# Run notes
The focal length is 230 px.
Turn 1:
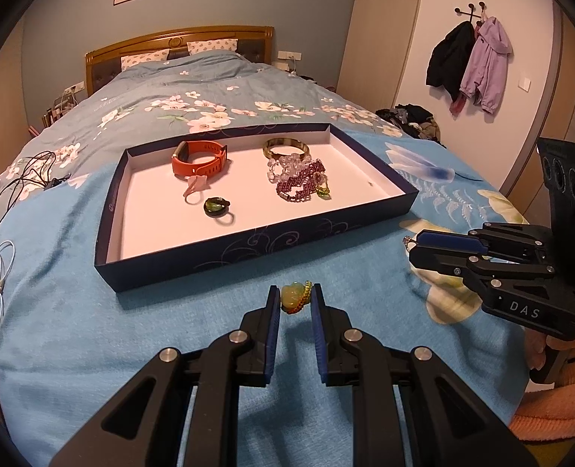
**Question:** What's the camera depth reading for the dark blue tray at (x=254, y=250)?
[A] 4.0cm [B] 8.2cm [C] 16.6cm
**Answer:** C

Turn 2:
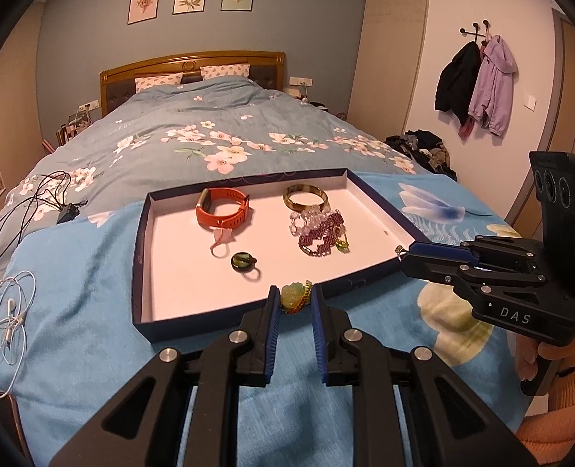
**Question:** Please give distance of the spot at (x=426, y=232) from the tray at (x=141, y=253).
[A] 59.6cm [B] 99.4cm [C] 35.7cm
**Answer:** C

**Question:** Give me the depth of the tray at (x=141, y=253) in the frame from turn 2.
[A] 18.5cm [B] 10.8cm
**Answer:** A

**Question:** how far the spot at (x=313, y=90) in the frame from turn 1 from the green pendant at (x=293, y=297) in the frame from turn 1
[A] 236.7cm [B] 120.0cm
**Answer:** B

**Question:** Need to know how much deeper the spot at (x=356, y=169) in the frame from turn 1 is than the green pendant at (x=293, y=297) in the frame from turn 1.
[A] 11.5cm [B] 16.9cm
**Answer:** B

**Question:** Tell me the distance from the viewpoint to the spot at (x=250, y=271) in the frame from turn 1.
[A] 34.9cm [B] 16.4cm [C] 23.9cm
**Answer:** B

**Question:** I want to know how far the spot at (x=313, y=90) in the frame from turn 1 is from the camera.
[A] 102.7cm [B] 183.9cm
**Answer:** A

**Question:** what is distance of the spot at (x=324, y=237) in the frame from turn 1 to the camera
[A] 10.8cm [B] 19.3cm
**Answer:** B

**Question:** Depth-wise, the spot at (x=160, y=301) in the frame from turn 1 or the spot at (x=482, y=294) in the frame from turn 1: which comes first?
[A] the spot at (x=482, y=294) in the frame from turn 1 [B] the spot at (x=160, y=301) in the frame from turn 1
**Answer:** A

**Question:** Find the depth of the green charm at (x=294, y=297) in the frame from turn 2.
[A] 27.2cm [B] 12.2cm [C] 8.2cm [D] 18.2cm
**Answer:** B

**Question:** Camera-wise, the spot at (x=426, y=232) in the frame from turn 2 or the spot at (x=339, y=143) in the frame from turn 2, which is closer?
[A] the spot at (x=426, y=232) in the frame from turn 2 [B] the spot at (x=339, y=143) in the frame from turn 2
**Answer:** A

